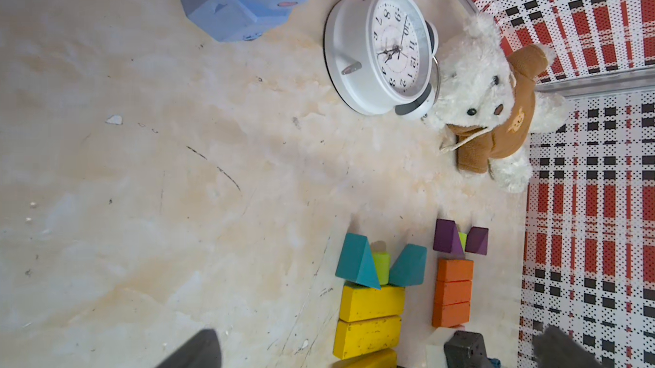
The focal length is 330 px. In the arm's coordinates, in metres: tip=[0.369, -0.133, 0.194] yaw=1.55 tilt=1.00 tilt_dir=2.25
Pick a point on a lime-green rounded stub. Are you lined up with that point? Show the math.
Lime-green rounded stub: at (381, 267)
Where the gripper would land if it went straight down: (164, 268)
Offset right in the picture ~ 0.203 m
Offset up in the picture ~ -0.028 m
Picture right, in the arm's axes = (cos(yaw), sin(yaw)) = (cos(1.55), sin(1.55)) = (0.021, 1.000)
Picture up, in the arm's axes = (-sin(yaw), cos(yaw)) = (-1.000, 0.021)
Move = offset right * picture right + offset up * picture up = 0.203 * (0.021, 1.000) + (-0.028) * (-1.000, 0.021) = (0.032, 0.202) m
Target = tip + move = (0.369, -0.133) + (0.032, 0.202) = (0.401, 0.069) m
Distance to move = sqrt(0.032**2 + 0.202**2) = 0.205 m
Lined up (within 0.02 m)? 0.205 >= 0.02, so no
